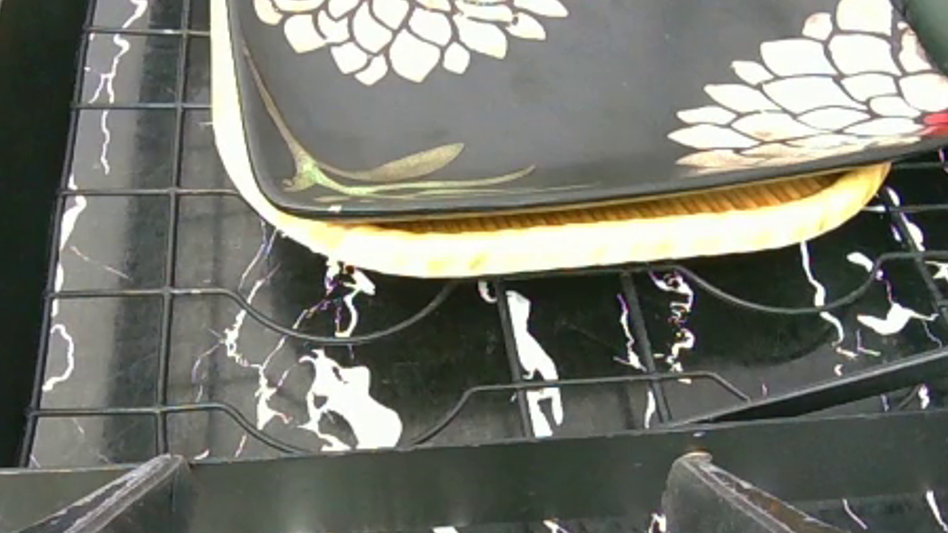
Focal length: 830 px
Operator: need to line the fingers up with the dark floral plate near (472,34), which way, left or right?
(A) left (B) right
Robot: (B)
Operator: Compute the distance along the gripper's forward axis from the finger tips to the dark floral plate.
(A) 28.7 centimeters (B) 15.9 centimeters (C) 8.8 centimeters
Robot: (B)
